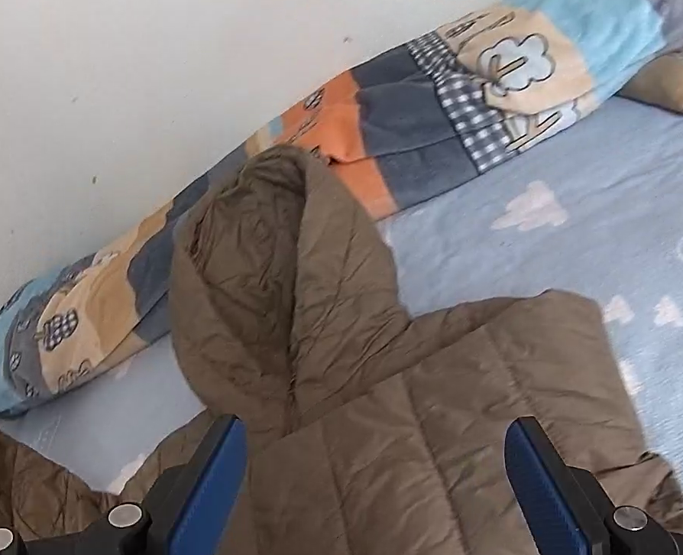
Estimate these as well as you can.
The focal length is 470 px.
[INFO] d(the brown quilted hooded jacket at <383, 445>, the surface at <438, 393>): 5.3 cm.
[INFO] the long patchwork pillow at <422, 108> camera depth: 59.2 cm.
[INFO] the brown quilted hooded jacket at <383, 445> vs the surface at <16, 75> closest: The brown quilted hooded jacket at <383, 445>.
[INFO] sensor-to-surface at <438, 393> distance: 31.4 cm.
[INFO] farther of the surface at <95, 248> and the surface at <381, 101>: The surface at <95, 248>.
